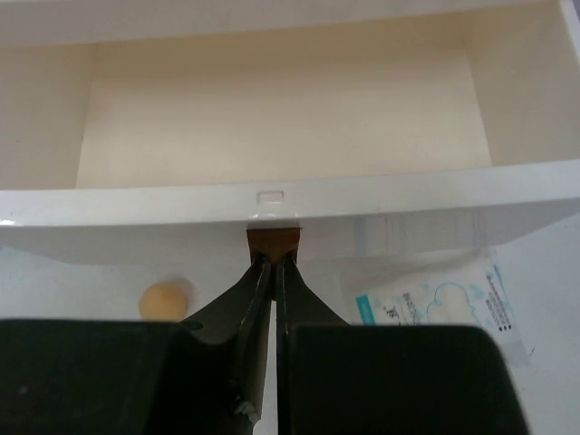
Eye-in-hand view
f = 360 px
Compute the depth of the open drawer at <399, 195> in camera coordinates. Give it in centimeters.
11.9 cm

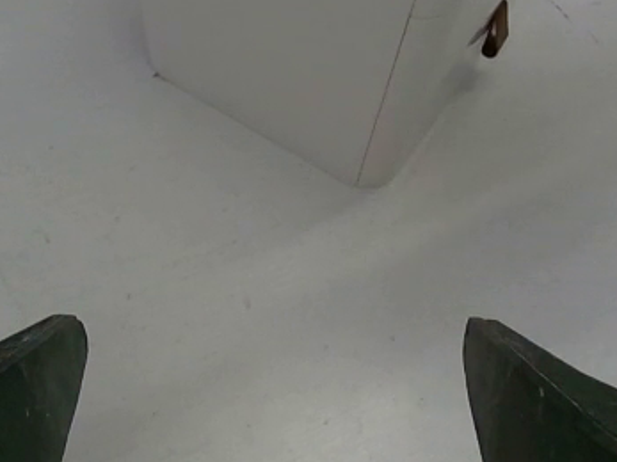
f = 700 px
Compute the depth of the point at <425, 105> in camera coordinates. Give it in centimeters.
41.0 cm

